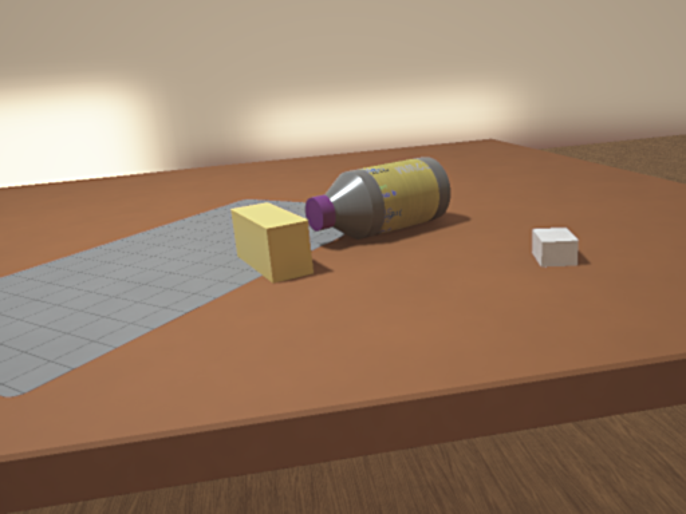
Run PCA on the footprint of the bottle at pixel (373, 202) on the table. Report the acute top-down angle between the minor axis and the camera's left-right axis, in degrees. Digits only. 57
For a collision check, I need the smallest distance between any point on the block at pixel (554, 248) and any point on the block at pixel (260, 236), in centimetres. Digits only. 16.9
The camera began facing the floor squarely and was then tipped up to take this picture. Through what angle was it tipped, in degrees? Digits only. 72
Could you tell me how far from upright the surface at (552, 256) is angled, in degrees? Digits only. 0
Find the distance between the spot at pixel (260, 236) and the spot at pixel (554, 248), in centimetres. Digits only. 21.5
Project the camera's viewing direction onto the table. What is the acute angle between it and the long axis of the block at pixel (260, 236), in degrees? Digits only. 26
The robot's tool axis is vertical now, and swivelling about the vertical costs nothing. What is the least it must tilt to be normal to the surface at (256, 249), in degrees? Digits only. 90
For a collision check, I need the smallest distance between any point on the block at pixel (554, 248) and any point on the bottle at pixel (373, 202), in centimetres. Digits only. 11.2
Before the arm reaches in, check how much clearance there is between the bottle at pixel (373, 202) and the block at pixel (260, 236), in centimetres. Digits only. 2.9
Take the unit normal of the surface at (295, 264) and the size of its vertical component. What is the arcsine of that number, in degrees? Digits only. 0
